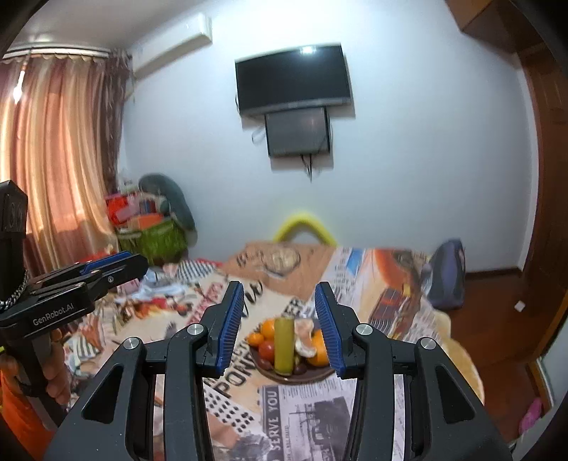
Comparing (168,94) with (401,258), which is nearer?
(401,258)

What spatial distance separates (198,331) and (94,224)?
6.197 ft

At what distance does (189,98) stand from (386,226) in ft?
5.767

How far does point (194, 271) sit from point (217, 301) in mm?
516

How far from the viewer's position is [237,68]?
3.823 ft

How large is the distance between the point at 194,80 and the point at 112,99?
2.856 feet

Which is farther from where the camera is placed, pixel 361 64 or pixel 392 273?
pixel 361 64

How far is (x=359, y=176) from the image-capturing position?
1298mm

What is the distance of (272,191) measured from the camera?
1486 millimetres

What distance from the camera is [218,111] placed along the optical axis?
138.3 cm

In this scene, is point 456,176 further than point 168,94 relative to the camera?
No

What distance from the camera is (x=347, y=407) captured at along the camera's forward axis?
10.46 inches

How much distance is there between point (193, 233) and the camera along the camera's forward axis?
1.778m

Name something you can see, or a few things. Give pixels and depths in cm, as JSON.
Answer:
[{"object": "stalk", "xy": [283, 345], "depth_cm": 33.8}]

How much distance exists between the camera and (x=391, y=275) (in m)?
0.572

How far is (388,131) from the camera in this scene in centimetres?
114.4

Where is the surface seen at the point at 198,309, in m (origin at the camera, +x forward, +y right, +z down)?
(0.532, -0.209, 0.196)

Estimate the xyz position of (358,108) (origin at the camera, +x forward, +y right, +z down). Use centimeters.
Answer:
(114.9, 50.7, -79.4)
